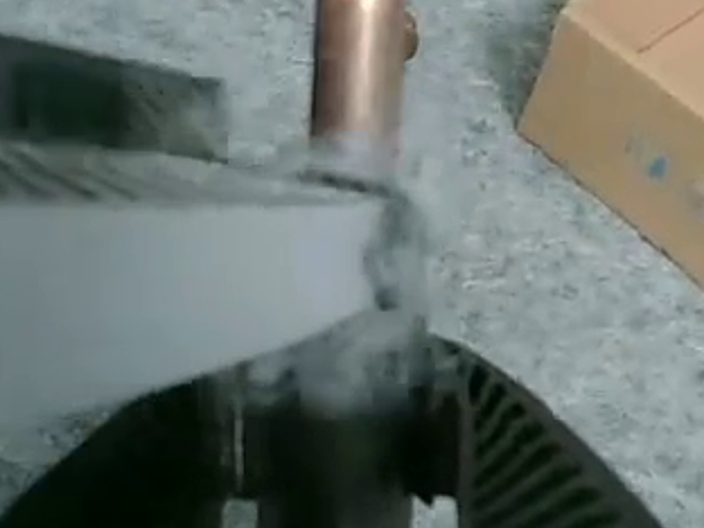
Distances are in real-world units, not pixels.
point-to-point distance the spot at (276, 454)–the spot at (662, 359)	0.176m
point-to-point distance the spot at (251, 10)–the spot at (339, 170)	0.233m
point-to-point distance the spot at (353, 368)–the spot at (134, 116)	0.051m
the spot at (251, 10) depth estimate	0.328m
depth of the spot at (662, 359)	0.265m
depth reading for the spot at (134, 116)	0.138m
